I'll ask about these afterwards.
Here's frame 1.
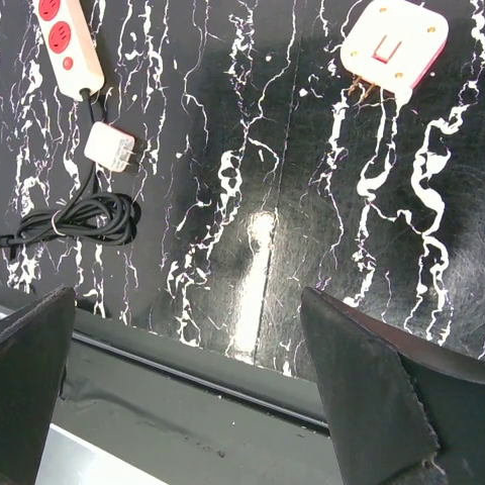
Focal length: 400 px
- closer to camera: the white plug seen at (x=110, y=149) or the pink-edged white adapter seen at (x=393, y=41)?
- The pink-edged white adapter.
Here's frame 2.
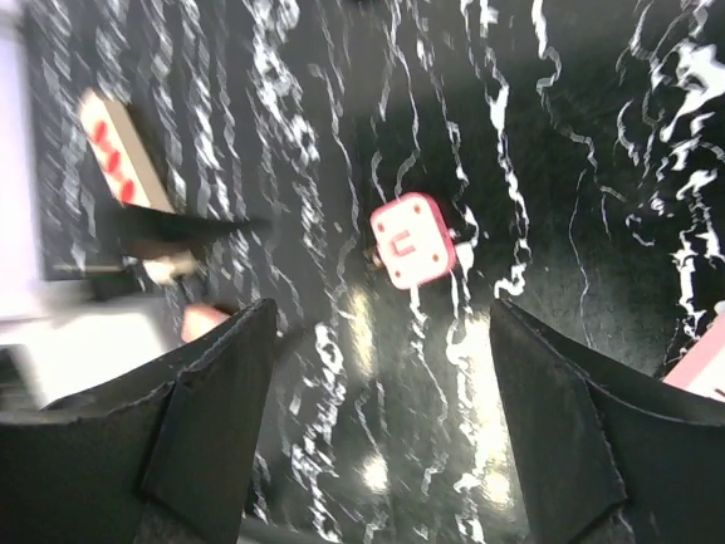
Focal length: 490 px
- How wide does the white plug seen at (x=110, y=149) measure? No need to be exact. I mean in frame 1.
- 51 mm.
